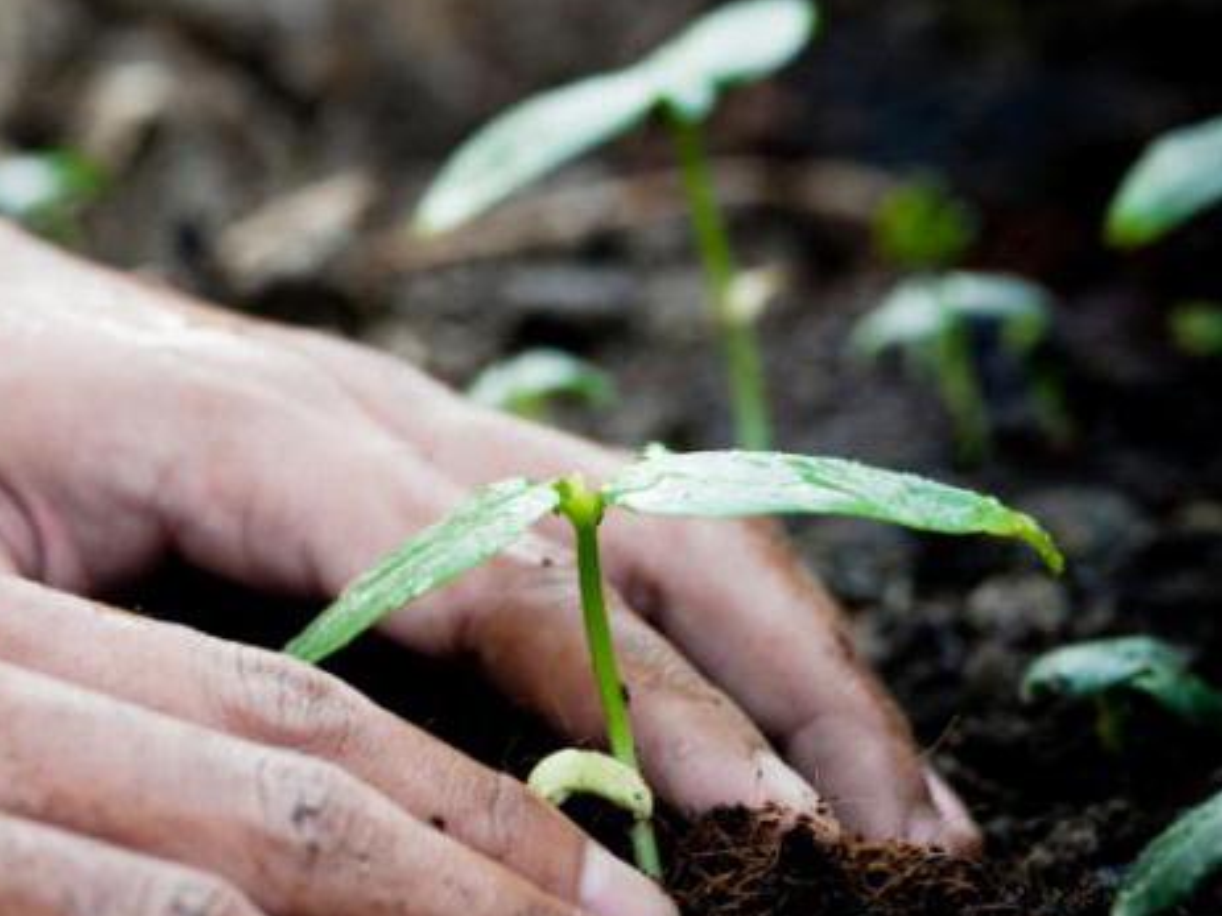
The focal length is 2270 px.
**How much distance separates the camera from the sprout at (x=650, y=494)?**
~25.0 cm

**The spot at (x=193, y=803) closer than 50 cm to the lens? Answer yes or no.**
yes

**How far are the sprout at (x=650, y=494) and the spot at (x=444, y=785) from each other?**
~4.2 cm

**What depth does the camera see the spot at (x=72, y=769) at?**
~24.7 cm

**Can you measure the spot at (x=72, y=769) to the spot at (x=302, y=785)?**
~2.5 cm

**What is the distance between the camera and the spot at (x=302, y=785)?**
~25.1 cm

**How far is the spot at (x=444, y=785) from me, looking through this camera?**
~26.3 cm

